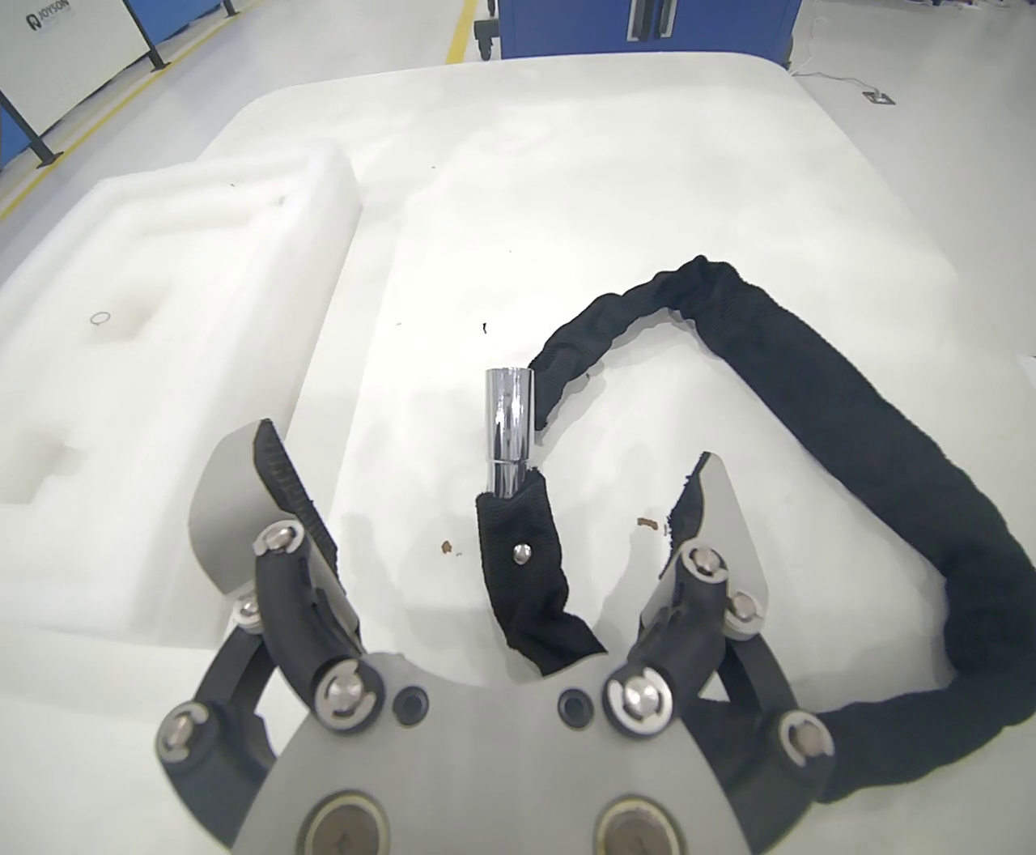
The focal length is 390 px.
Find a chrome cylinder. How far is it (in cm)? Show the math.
Pixel: (508, 387)
Edges: (509, 367), (509, 496)
Size in pixels = 496 - 367 = 129 px
True size: about 4.7 cm
Distance = focal length * true size / size in pixels = 390 * 4.7 / 129 = 14.2 cm
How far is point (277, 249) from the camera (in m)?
0.201
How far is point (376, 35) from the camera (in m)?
2.383
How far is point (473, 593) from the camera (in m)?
0.148
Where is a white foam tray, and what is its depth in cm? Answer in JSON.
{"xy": [163, 319], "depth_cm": 19.8}
